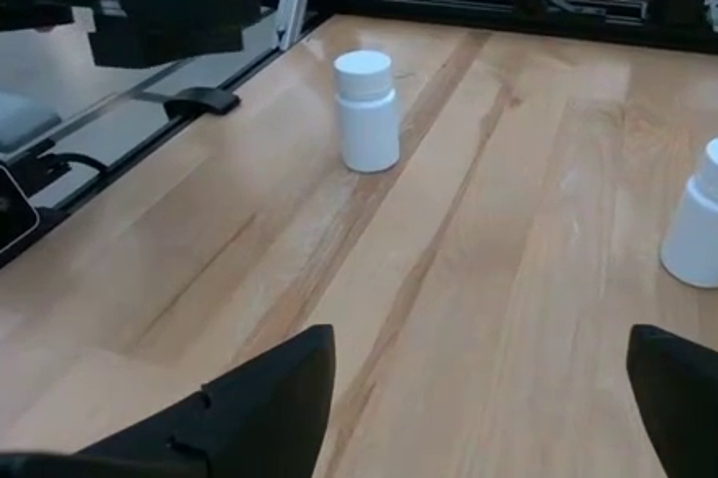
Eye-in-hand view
1. Which lateral direction decreases the gripper's distance from the white cap @ (362,66)?
left
2. what vertical direction in the picture gets the gripper closer to the white cap @ (362,66), down or up?
up
